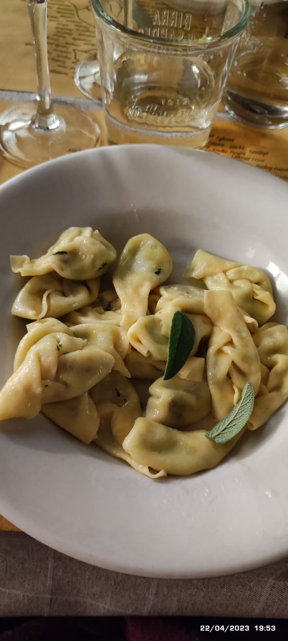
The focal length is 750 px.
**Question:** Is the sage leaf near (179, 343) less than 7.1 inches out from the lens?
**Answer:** no

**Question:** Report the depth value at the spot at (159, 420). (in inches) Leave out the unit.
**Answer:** 17.1

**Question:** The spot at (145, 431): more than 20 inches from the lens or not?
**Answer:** no

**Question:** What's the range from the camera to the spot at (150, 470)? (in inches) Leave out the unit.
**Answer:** 16.1

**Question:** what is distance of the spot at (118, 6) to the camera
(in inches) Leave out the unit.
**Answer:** 20.5

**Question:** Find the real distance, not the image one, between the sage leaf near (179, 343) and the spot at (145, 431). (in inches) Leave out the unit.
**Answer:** 2.1

